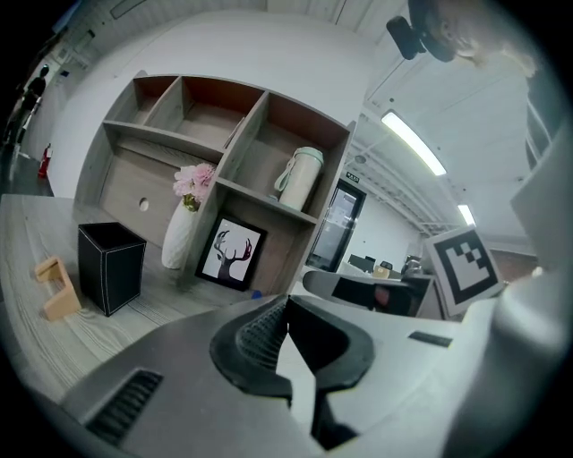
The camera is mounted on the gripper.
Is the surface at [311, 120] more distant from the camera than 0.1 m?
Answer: Yes
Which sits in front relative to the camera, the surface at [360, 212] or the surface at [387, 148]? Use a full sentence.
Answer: The surface at [360, 212] and the surface at [387, 148] differ in depth, and the closer of them is the surface at [387, 148].
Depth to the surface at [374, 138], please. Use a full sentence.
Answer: By my estimate, the surface at [374, 138] is 1.71 m from the camera.
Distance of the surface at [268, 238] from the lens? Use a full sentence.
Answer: The distance from the camera to the surface at [268, 238] is 0.42 m.
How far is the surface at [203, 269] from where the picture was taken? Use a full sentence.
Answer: The distance from the camera to the surface at [203, 269] is 0.35 m.
